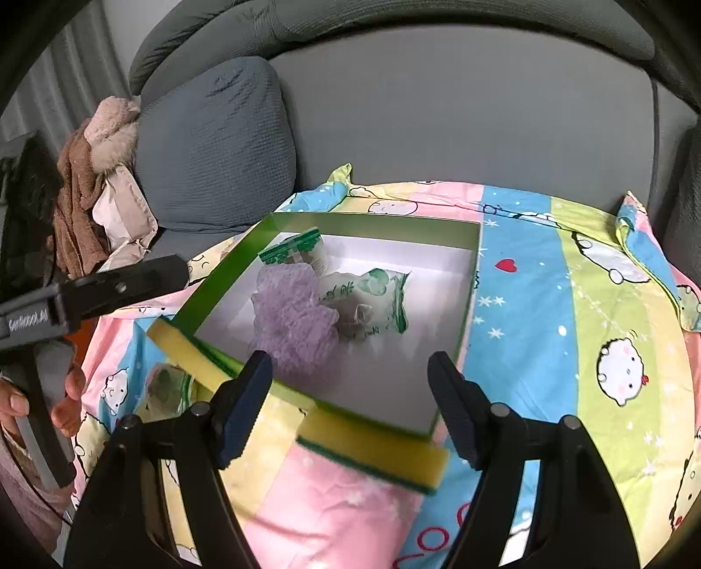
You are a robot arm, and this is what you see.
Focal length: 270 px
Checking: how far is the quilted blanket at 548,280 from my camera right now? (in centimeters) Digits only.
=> 24.6
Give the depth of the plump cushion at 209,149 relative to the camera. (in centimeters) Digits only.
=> 37.3
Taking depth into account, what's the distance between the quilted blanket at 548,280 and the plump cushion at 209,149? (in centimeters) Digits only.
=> 53.6
